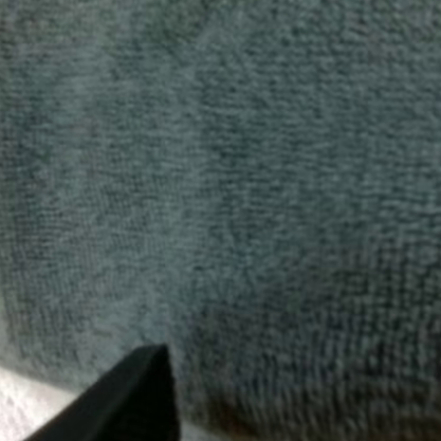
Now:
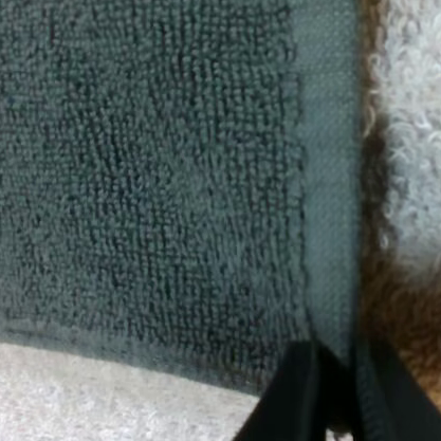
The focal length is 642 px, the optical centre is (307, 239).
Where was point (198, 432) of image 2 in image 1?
out of view
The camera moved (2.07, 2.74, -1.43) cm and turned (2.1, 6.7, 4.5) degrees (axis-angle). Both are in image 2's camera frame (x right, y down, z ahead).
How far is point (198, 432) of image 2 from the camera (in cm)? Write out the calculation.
Match in image 1: out of view, so can't triangulate
Estimated depth ≈ 15.8 cm
